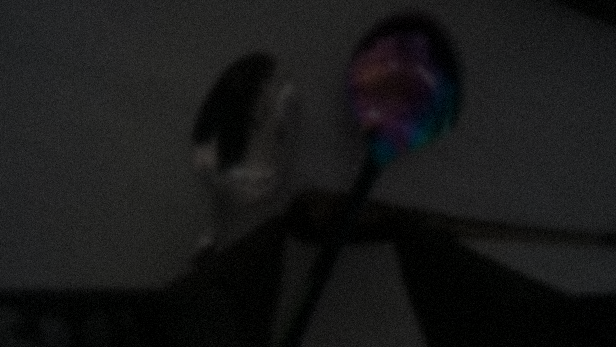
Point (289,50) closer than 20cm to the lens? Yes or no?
Yes.
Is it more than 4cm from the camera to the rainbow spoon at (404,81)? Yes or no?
Yes.
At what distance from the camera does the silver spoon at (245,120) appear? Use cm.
10.3cm.
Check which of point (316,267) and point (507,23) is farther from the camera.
Point (507,23).
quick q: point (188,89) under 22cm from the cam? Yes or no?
Yes.
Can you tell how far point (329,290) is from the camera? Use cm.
10.8cm.
